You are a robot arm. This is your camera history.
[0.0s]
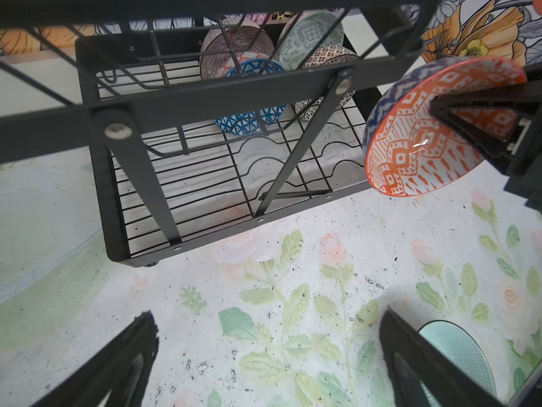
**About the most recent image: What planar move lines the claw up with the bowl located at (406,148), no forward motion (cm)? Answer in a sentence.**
The offset is 14.2 centimeters right and 2.5 centimeters up.

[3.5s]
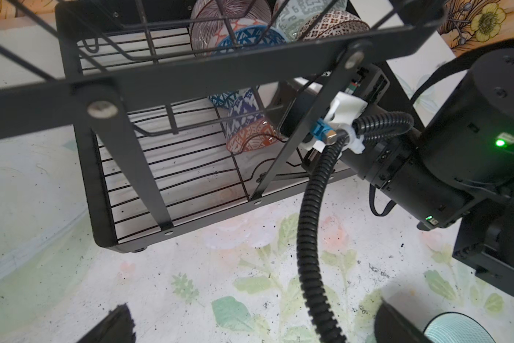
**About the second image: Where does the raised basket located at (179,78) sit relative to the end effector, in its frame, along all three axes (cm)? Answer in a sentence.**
Head 2.4 centimeters left, 7.9 centimeters up and 2.7 centimeters forward.

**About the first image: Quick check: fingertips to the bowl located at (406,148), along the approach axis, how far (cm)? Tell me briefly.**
Roughly 16.4 centimeters ahead of the tips.

